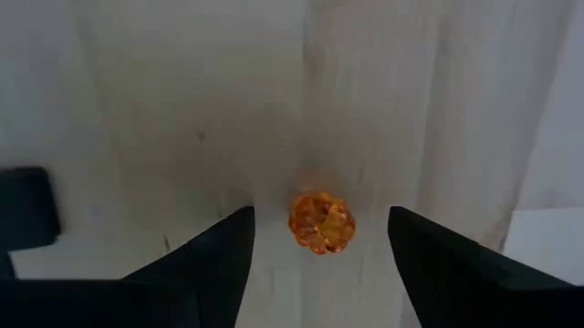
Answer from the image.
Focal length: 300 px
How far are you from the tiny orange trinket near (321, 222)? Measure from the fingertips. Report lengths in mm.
8mm.
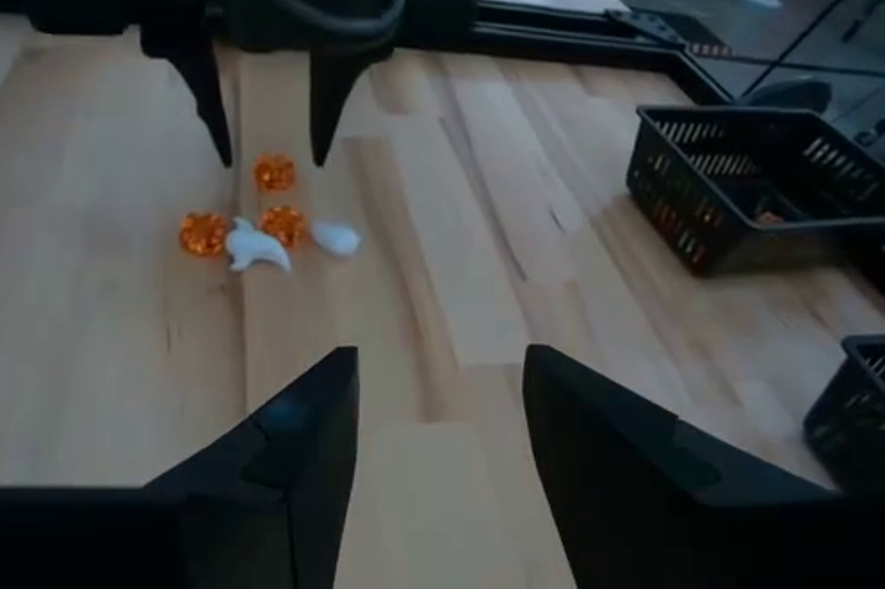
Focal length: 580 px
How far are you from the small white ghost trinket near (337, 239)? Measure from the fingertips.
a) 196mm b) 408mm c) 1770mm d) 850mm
a
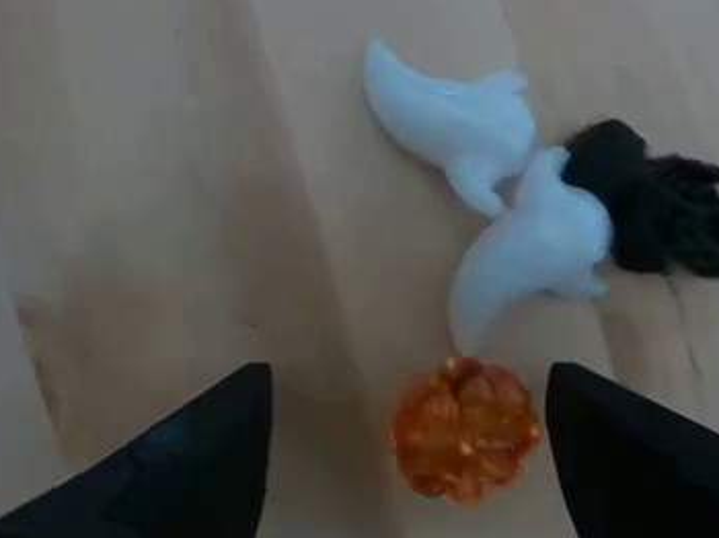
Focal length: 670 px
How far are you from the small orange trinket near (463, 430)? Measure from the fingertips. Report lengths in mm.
12mm.
